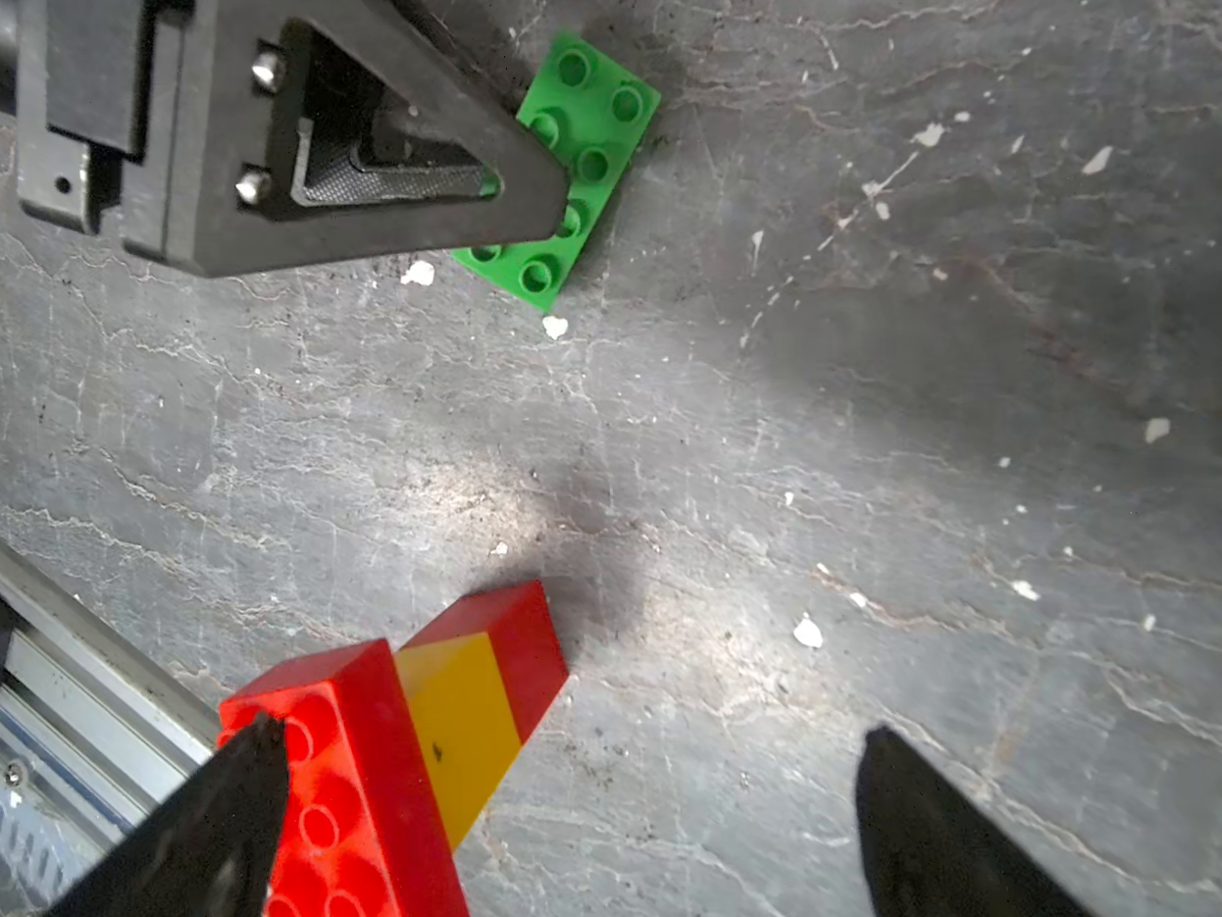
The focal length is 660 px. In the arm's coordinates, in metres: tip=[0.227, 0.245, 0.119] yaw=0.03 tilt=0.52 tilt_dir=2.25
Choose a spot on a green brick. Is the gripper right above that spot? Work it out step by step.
Green brick: at (588, 108)
Where the gripper would land: (703, 544)
Offset right in the picture ~ -0.029 m
Offset up in the picture ~ 0.115 m
Picture right, in the arm's axes = (cos(yaw), sin(yaw)) = (cos(0.03), sin(0.03)) = (1.000, 0.030)
Picture up, in the arm's axes = (-sin(yaw), cos(yaw)) = (-0.030, 1.000)
Move = offset right * picture right + offset up * picture up = -0.029 * (1.000, 0.030) + 0.115 * (-0.030, 1.000) = (-0.032, 0.114) m
Target = tip + move = (0.227, 0.245) + (-0.032, 0.114) = (0.195, 0.359) m
Distance to move = sqrt((-0.032)**2 + 0.114**2) = 0.118 m
Lined up (within 0.02 m)? 0.118 >= 0.02, so no
